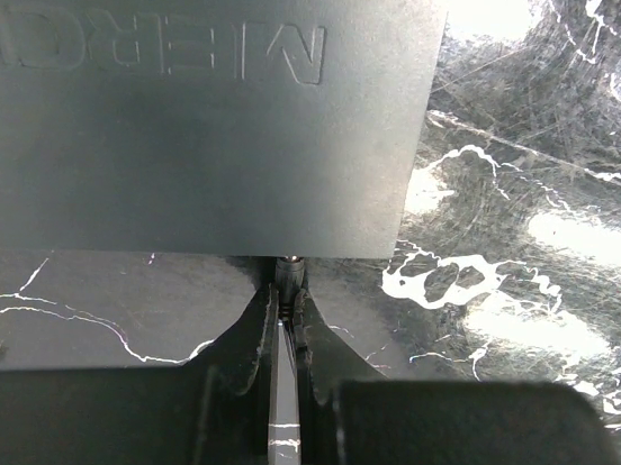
1. Please tell me the depth of the small black connector at [290, 269] as seen from the camera. Answer in a sentence.
The distance between the lens and the small black connector at [290, 269] is 5.4 inches.
2. At what distance from the camera does the spot at pixel [57, 70] appear? Answer in a sentence.
The spot at pixel [57, 70] has a depth from the camera of 3.4 inches.
3. Need depth of the spot at pixel [224, 355] from the camera. Answer in a sentence.
The z-distance from the camera to the spot at pixel [224, 355] is 3.4 inches.
4. Which lies at a shorter distance from the camera: the spot at pixel [74, 152] or the spot at pixel [578, 137]? Answer in a sentence.
Of the spot at pixel [74, 152] and the spot at pixel [578, 137], the camera is closer to the spot at pixel [74, 152].
5. Estimate depth: the spot at pixel [385, 450]. Answer in a sentence.
The spot at pixel [385, 450] is at a depth of 1.5 inches.
6. Tell me the distance between the camera and the spot at pixel [500, 364]. Answer in a sentence.
The depth at the spot at pixel [500, 364] is 7.2 inches.
7. In this picture, how far from the camera is the spot at pixel [556, 288]? Answer in a sentence.
The image puts the spot at pixel [556, 288] at a depth of 6.4 inches.
8. How far apart, point to point, are the small black connector at [290, 269] and the spot at pixel [578, 137]? Answer in a sentence.
The real-world distance between the small black connector at [290, 269] and the spot at pixel [578, 137] is approximately 3.7 inches.
